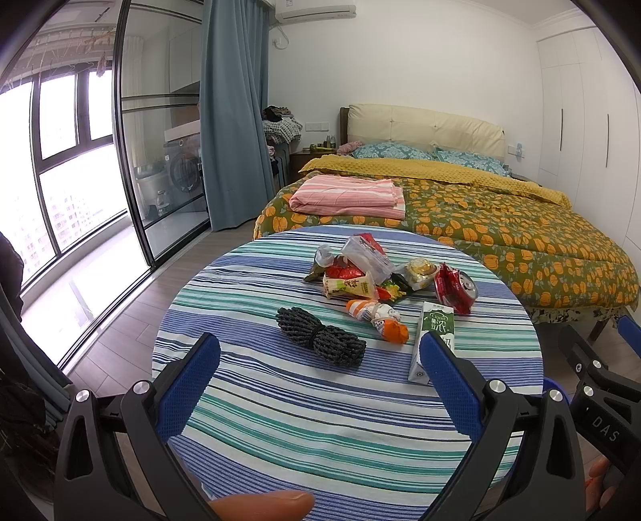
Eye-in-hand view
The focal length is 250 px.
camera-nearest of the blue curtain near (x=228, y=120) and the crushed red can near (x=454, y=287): The crushed red can.
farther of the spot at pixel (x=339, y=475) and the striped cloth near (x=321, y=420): The striped cloth near (x=321, y=420).
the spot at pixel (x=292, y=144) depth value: 2327 millimeters.
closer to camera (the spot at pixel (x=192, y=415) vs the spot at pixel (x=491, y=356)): The spot at pixel (x=192, y=415).
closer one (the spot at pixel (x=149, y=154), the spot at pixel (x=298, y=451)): The spot at pixel (x=298, y=451).
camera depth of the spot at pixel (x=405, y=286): 413 millimeters.
